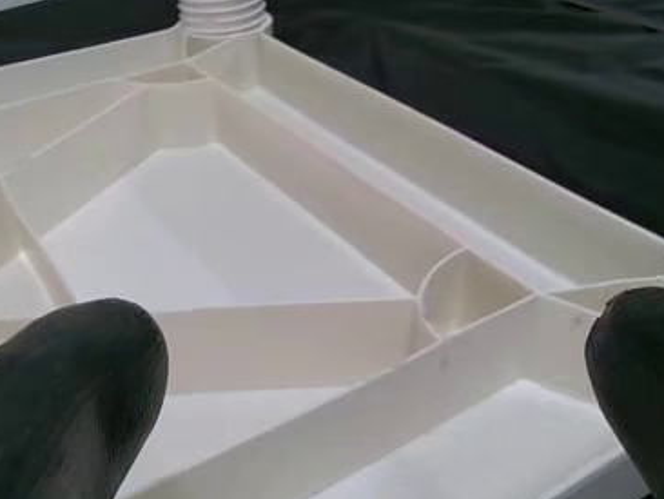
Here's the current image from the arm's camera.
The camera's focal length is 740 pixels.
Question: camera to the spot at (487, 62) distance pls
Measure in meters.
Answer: 0.411

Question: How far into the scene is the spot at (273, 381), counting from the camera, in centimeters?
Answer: 21.1

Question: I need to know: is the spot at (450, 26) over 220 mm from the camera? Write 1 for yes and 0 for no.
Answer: 1

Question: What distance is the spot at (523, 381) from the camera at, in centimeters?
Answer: 20.1

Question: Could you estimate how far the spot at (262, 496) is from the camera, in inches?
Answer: 6.6

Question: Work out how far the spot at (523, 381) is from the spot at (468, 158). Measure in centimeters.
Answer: 9.8

